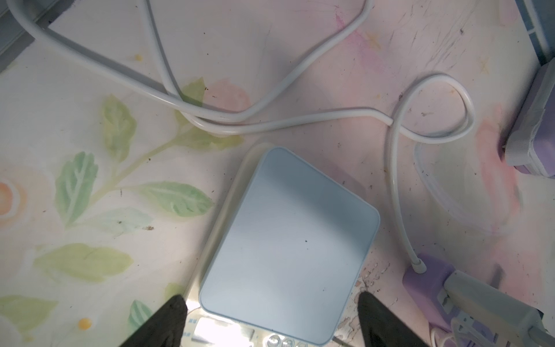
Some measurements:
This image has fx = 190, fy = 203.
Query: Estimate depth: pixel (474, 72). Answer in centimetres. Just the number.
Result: 27
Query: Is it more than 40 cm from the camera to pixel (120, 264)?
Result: No.
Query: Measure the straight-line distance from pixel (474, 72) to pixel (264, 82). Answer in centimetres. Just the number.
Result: 30
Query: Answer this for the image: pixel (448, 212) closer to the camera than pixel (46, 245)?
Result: No.
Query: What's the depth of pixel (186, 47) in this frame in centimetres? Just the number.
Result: 15
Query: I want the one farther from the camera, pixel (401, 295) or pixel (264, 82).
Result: pixel (401, 295)
